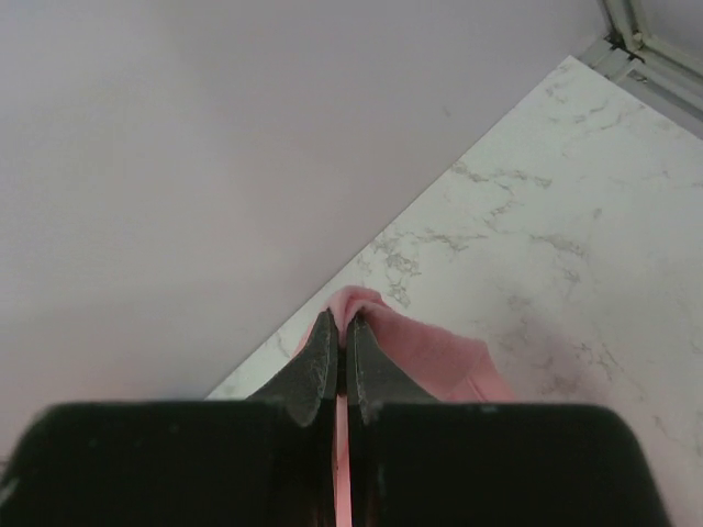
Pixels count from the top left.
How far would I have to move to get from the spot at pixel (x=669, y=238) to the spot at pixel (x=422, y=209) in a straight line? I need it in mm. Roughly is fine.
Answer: 307
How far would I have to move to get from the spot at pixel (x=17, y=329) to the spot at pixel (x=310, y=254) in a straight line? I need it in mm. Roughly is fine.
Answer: 417
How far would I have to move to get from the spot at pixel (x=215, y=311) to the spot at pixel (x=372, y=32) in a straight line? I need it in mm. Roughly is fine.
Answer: 467
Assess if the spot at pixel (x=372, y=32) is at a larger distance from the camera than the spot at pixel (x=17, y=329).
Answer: Nope
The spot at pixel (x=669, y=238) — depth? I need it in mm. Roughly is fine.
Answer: 414
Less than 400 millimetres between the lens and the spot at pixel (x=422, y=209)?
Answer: Nope
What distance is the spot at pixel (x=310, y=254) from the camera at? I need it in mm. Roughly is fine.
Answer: 664
